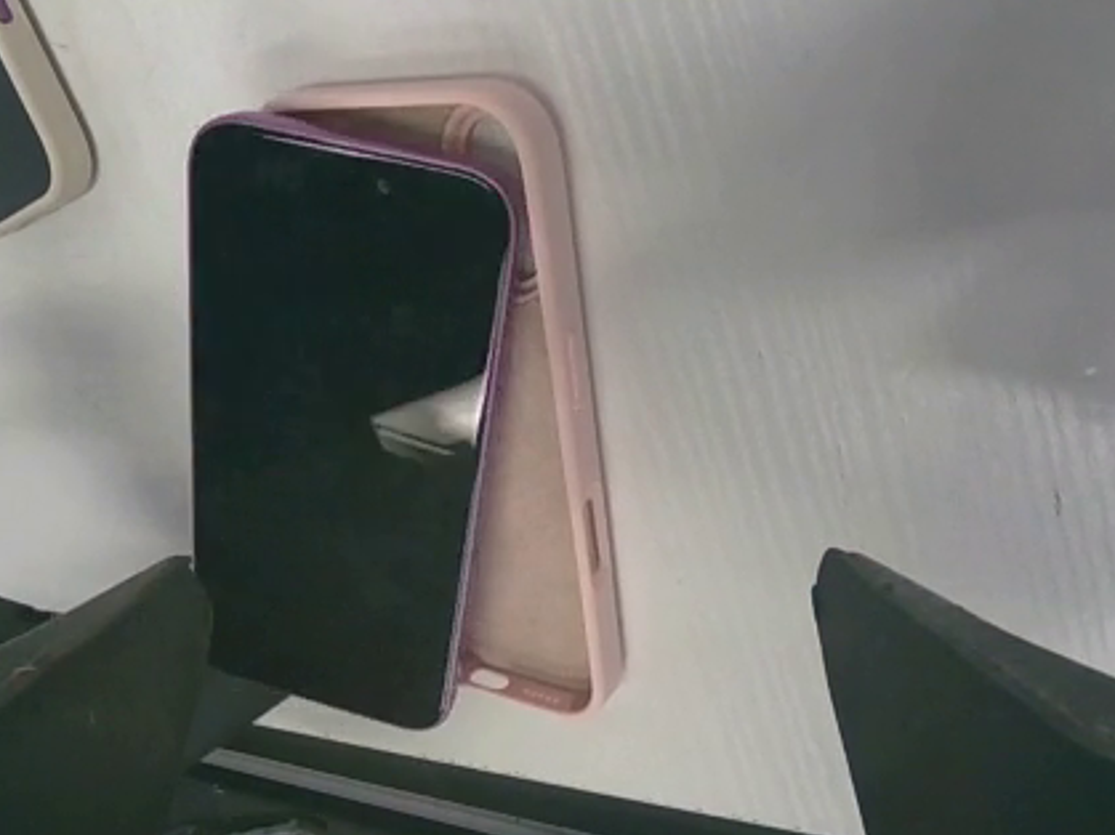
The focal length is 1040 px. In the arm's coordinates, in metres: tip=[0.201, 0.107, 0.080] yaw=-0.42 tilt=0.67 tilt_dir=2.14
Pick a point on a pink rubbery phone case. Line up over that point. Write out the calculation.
Pink rubbery phone case: pixel (538, 631)
Where the gripper would land: (712, 385)
Offset right in the image ≈ -0.041 m
Offset up in the image ≈ -0.081 m
Image right, in the arm's axes = (cos(yaw), sin(yaw)) = (cos(-0.42), sin(-0.42)) = (0.913, -0.408)
Image up, in the arm's axes = (-sin(yaw), cos(yaw)) = (0.408, 0.913)
Move = offset right × image right + offset up × image up = -0.041 × (0.913, -0.408) + (-0.081) × (0.408, 0.913) = (-0.070, -0.057) m
Target = tip + move = (0.201, 0.107) + (-0.070, -0.057) = (0.131, 0.050) m
Length of the move = √((-0.070)² + (-0.057)²) = 0.090 m
Lined up already (within 0.02 m)? 0.090 ≥ 0.02, so no
